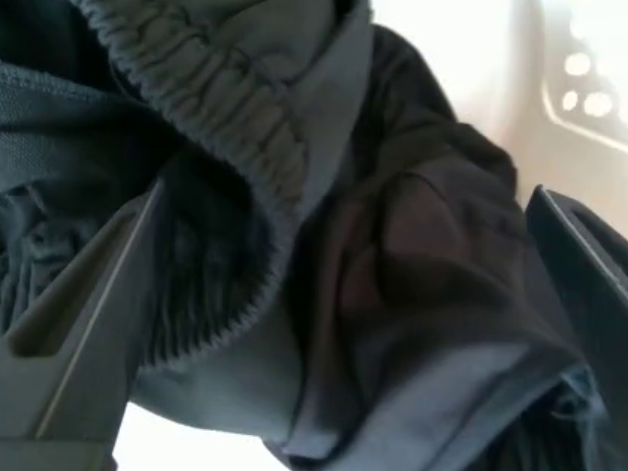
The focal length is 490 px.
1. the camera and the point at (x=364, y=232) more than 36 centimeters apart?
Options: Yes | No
No
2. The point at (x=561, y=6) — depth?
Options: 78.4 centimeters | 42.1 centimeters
42.1 centimeters
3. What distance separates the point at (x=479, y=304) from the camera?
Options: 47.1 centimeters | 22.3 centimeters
22.3 centimeters
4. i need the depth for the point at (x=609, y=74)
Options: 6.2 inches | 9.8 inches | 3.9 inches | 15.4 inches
15.4 inches
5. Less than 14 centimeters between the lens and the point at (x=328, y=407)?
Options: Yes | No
No
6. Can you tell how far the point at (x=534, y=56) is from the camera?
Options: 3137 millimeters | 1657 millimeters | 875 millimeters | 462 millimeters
462 millimeters
